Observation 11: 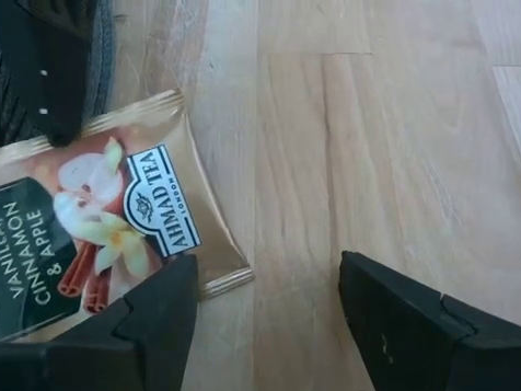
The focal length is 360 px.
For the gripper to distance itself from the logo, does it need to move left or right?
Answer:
right
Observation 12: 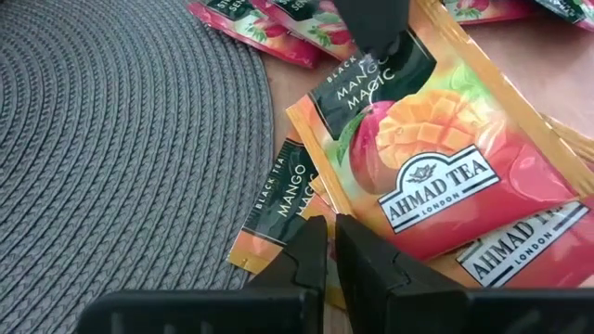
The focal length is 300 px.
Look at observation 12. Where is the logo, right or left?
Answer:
right
